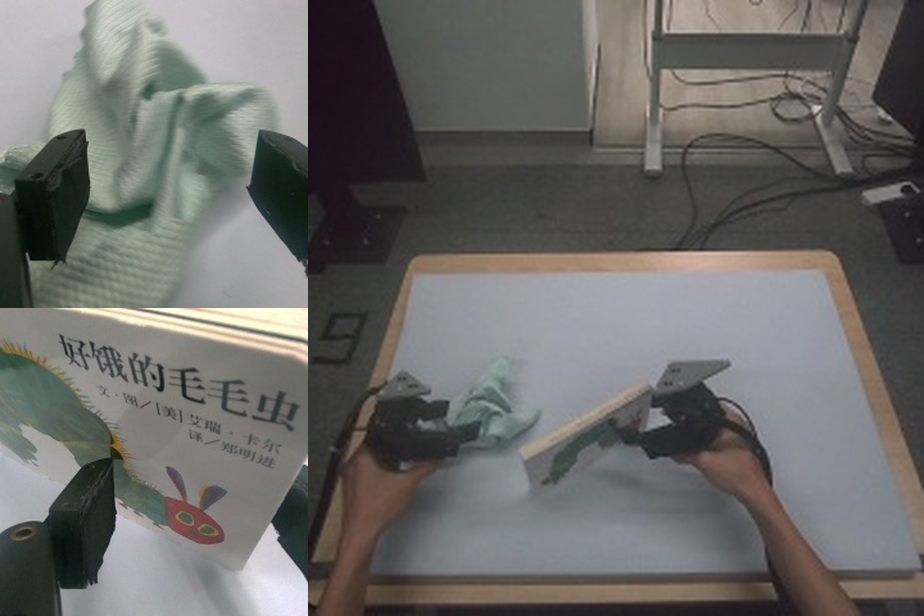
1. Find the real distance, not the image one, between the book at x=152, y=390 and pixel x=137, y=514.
Close to 9.3 centimetres.
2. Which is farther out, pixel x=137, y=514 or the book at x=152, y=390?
Pixel x=137, y=514.
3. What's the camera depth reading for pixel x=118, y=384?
About 6.4 centimetres from the camera.
